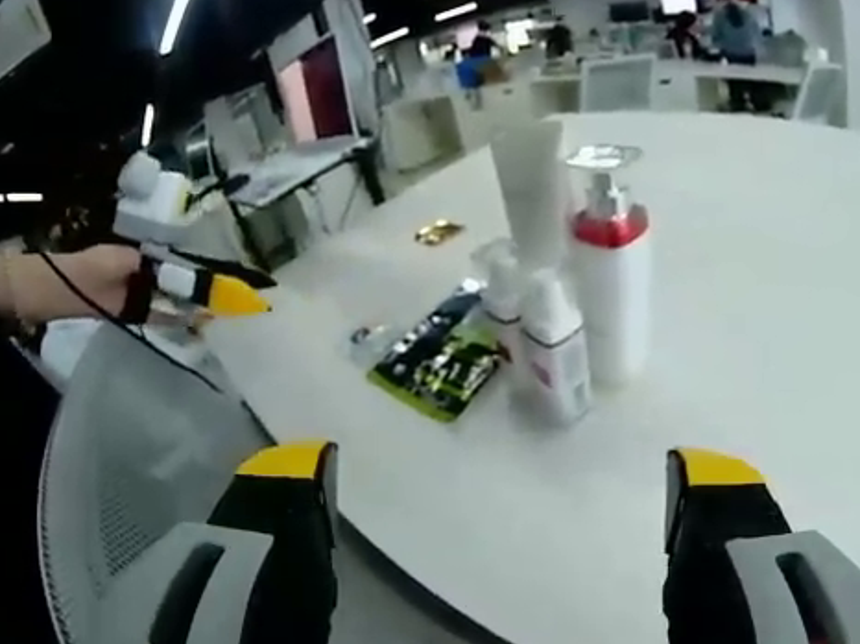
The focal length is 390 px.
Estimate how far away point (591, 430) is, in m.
0.236
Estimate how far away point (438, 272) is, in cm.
46.9
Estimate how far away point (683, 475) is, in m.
0.085
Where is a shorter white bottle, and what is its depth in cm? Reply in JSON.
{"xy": [552, 345], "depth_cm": 20.4}
